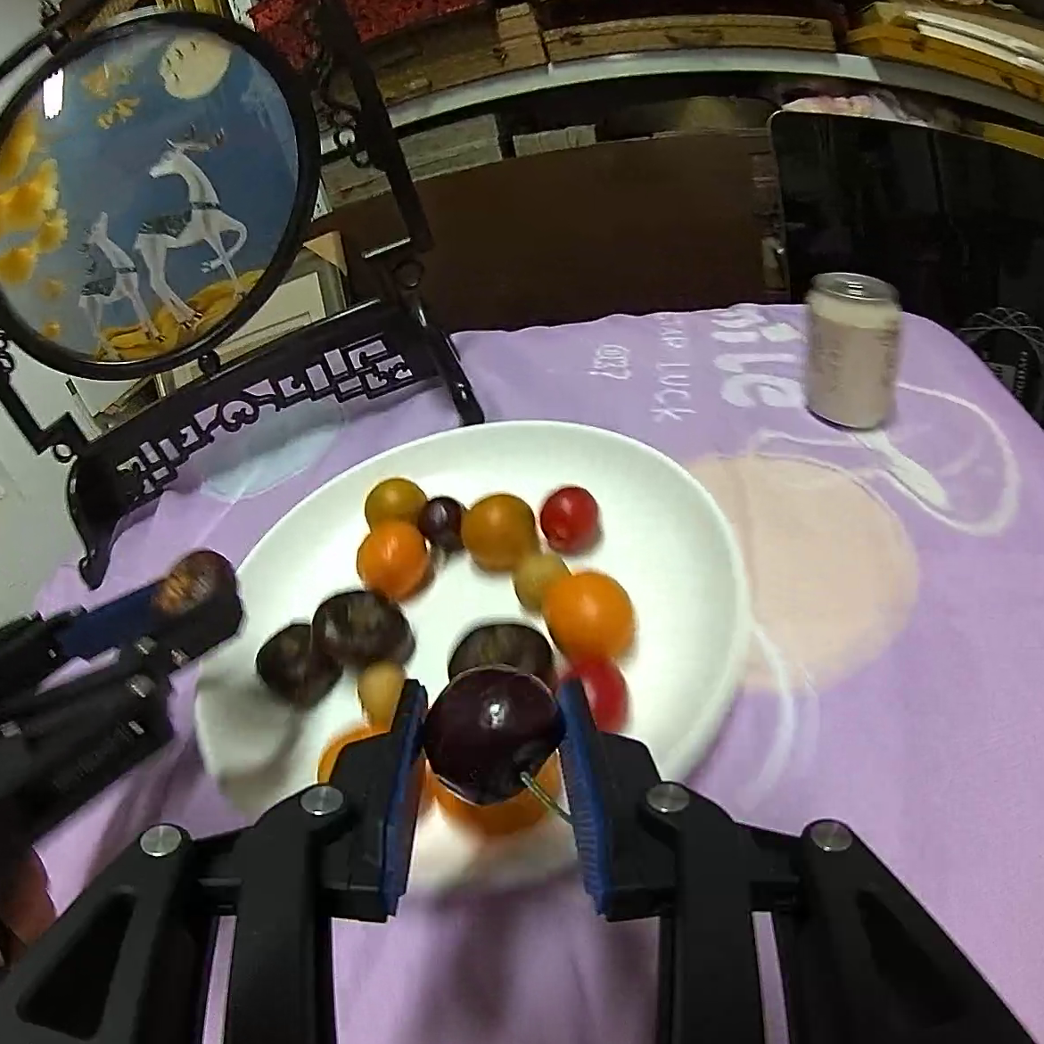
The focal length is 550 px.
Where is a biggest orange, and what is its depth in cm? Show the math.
Pixel: (590, 616)
Edges: (549, 631), (631, 604)
Apparent span = sqrt((631 - 549)^2 + (631 - 604)^2) = 86 px
Physical span: about 3.4 cm
Distance from the camera = focal length * physical span / apparent span = 550 * 3.4 / 86 = 21.7 cm
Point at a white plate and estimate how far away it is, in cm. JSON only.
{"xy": [669, 544], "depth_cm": 24.5}
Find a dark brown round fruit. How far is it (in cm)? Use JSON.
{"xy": [298, 673], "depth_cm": 23.5}
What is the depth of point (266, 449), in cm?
47.3
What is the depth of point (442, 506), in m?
0.28
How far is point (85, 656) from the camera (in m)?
0.17
